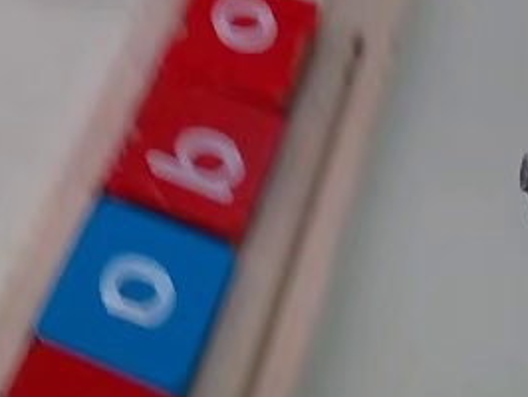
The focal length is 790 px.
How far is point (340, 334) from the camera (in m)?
0.156
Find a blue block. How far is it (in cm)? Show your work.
Position in the image: (139, 290)
Endpoints: (108, 366), (172, 223)
Size in the image = √((172 − 108)² + (366 − 223)²) = 157 px
Actual size ≈ 3.1 cm
Depth = focal length × actual size / size in the image = 790 × 3.1 / 157 = 15.6 cm
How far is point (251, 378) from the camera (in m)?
0.149
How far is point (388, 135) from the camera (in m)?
0.180
